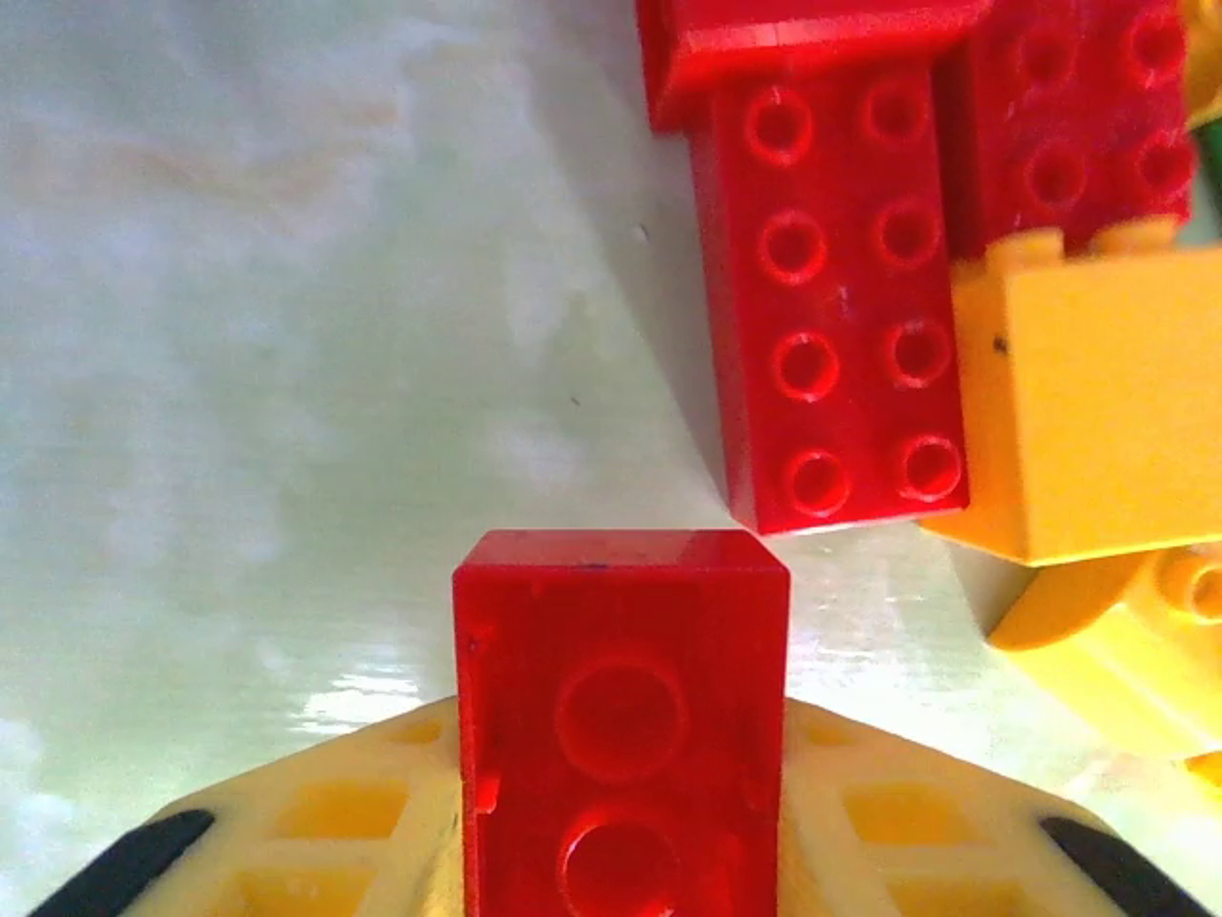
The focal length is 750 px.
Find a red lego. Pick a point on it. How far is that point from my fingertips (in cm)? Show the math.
Where the fingertips would meet: pixel (619, 692), depth: about 9.5 cm
Red lego: pixel (621, 654), depth: about 6.5 cm
Ahead = object depth - fingertip depth = 6.5 - 9.5 = -3.0 cm
Right of the fingertips: about 0.0 cm
Down from the fingertips: about -1.3 cm
Distance = sqrt(ahead^2 + right^2 + down^2) = sqrt((-3.0)^2 + 0.0^2 + (-1.3)^2) = 3.3 cm
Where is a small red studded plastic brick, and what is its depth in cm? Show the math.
Location: (816, 170)
Edge pixels: (807, 81), (852, 522)
Apparent size = sqrt((852 - 807)^2 + (522 - 81)^2) = 443 px
Physical size: about 6.0 cm
Depth = focal length * physical size / apparent size = 750 * 6.0 / 443 = 10.2 cm
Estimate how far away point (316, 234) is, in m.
0.118
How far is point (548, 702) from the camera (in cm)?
6.5
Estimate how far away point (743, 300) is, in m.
0.104
